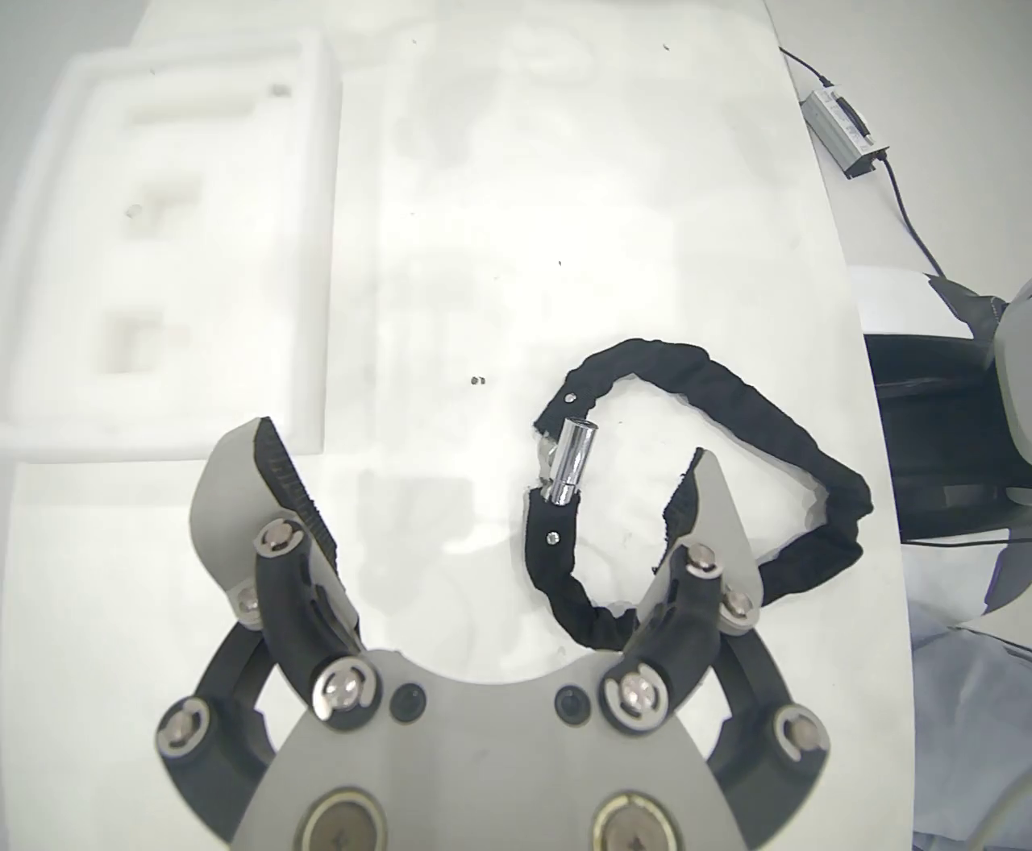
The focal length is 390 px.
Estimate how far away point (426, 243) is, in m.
0.270
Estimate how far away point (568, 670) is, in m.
0.063
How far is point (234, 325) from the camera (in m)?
0.215
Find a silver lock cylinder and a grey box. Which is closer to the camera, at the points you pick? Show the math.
Silver lock cylinder: at (569, 461), depth ~ 21.0 cm
Grey box: at (842, 134), depth ~ 100.5 cm
Comparison: 21.0 < 100.5
Closer to the camera: silver lock cylinder
